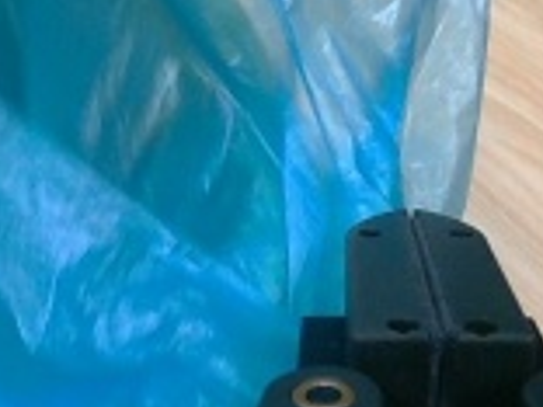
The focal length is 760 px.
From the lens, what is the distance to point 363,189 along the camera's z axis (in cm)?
15.2

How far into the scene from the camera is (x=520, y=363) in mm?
77

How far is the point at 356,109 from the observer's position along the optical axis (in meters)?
0.161

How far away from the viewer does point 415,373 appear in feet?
0.258

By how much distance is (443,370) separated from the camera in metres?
0.079

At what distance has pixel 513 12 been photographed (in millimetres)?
428

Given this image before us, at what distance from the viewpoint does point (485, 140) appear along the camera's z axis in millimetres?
375

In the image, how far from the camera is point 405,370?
0.079 meters

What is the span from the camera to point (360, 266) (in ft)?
0.318
